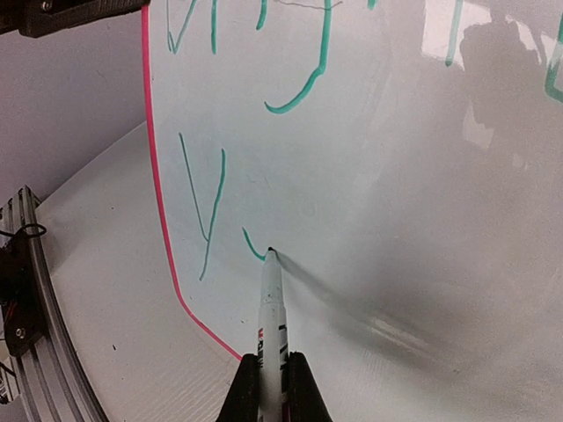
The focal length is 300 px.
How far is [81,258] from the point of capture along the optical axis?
32.6cm

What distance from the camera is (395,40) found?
0.065 metres

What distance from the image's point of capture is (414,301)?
0.311 ft

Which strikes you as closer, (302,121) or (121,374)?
(302,121)

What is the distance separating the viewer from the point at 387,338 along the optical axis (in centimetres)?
11.0

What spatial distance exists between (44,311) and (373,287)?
1.198 feet

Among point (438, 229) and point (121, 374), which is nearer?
point (438, 229)

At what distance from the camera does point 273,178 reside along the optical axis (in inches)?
4.48

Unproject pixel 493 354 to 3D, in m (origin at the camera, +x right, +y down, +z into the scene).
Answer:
(0.075, 0.049, 0.078)

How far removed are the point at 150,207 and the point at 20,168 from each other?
281 millimetres

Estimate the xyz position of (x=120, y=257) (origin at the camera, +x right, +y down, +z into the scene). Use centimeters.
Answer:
(-18.0, 5.3, 31.7)

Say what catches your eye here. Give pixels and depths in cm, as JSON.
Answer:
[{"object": "short curved stroke", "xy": [252, 246], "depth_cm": 14.0}, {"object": "white marker", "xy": [271, 303], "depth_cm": 10.7}]

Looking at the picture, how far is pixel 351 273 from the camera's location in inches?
4.28

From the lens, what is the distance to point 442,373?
9.7 cm

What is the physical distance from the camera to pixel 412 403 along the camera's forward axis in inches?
4.55

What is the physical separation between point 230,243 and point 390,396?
0.113 metres

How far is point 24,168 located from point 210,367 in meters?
0.447

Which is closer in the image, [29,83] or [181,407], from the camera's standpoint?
[181,407]
